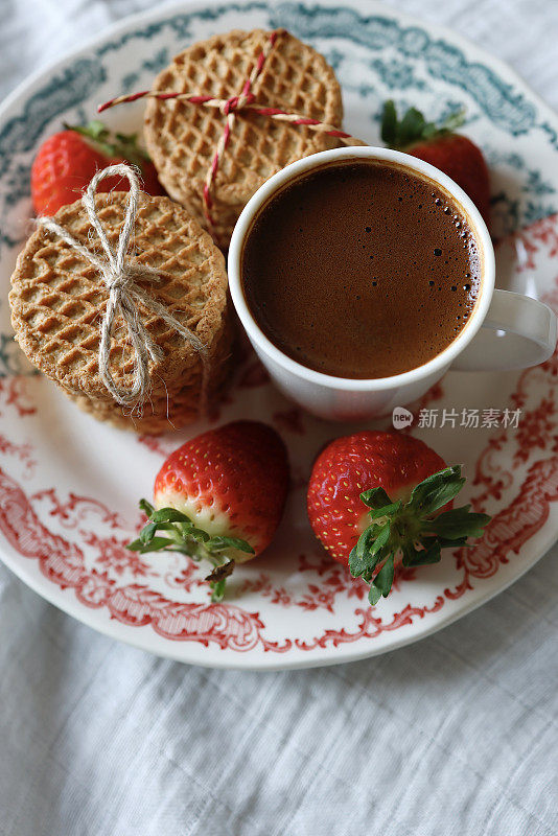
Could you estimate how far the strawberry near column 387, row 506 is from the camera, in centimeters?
The strawberry near column 387, row 506 sits about 27.4 cm away.

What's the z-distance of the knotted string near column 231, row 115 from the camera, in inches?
11.8 in.

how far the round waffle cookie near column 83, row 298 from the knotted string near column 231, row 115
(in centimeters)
Looks like 6.3 cm.

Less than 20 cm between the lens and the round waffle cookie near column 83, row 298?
No.

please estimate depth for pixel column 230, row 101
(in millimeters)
298 mm, roughly.

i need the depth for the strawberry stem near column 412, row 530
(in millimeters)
It's 280 mm away.

